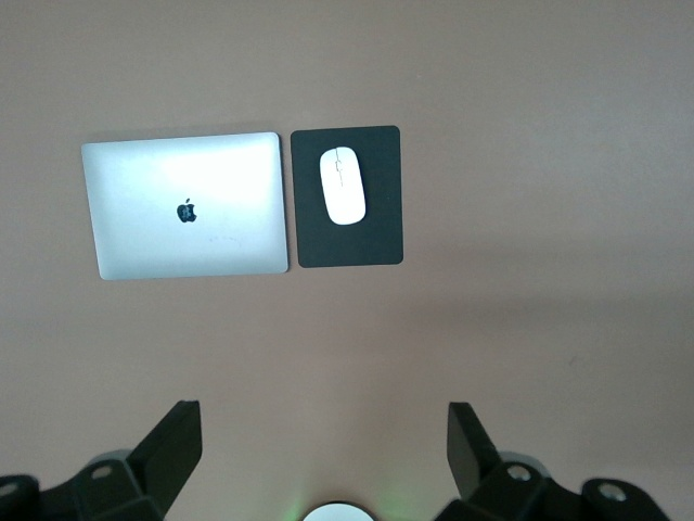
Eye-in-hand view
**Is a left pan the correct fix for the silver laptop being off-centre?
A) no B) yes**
B) yes

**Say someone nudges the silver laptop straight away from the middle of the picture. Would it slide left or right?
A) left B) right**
A) left

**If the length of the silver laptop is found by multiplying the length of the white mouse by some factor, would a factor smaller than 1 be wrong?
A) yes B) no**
A) yes

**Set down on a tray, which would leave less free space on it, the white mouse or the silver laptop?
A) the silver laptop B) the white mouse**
A) the silver laptop

